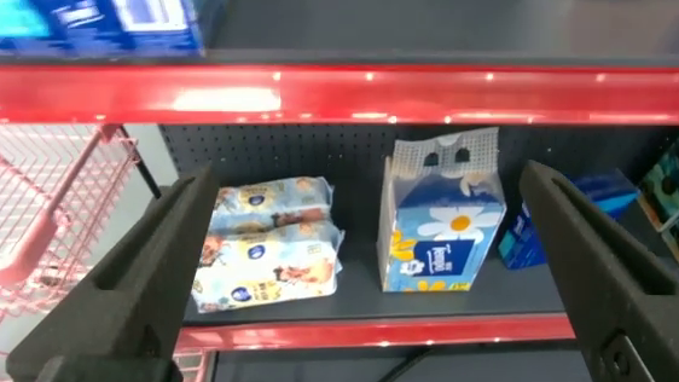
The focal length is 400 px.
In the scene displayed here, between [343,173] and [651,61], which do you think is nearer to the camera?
[651,61]

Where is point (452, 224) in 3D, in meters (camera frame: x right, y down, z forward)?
(0.138, 0.041, 0.488)

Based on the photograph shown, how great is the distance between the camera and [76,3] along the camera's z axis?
0.233m

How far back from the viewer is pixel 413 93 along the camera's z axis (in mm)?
274

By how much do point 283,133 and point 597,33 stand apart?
48.7cm

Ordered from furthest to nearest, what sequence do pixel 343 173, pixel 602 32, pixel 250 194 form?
pixel 343 173 > pixel 250 194 > pixel 602 32

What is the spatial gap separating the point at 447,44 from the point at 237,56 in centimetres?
14.6

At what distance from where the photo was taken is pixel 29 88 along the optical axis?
266 mm

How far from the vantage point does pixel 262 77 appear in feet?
0.874

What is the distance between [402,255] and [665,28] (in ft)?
1.146

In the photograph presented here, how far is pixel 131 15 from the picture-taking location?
0.781 feet

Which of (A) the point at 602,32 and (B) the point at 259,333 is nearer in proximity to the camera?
(A) the point at 602,32

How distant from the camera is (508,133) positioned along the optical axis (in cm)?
70.0

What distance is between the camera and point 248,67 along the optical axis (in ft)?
0.867

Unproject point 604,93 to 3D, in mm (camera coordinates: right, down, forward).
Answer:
(186, -68, 280)

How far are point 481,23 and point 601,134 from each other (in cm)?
52.7

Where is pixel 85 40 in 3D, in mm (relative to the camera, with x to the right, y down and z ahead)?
(-160, -95, 250)

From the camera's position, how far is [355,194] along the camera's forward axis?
2.434 ft

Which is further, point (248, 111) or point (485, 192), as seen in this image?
point (485, 192)

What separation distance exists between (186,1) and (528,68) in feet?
0.733

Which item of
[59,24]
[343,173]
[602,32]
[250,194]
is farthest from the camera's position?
[343,173]

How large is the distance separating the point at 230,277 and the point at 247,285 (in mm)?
28

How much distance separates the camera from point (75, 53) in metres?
0.257
